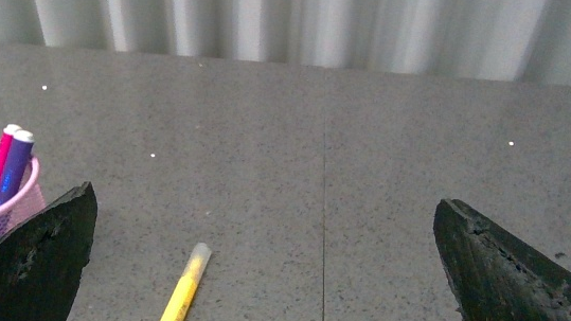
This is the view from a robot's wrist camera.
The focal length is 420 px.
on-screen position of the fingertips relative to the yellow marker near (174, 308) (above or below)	Above.
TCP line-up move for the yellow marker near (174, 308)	Left 51mm, down 208mm.
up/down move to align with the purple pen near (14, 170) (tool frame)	Down 116mm.
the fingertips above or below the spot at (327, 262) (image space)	Above.
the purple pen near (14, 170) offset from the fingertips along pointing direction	163mm.
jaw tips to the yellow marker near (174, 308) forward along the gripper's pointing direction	117mm.
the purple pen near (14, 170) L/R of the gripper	Left.
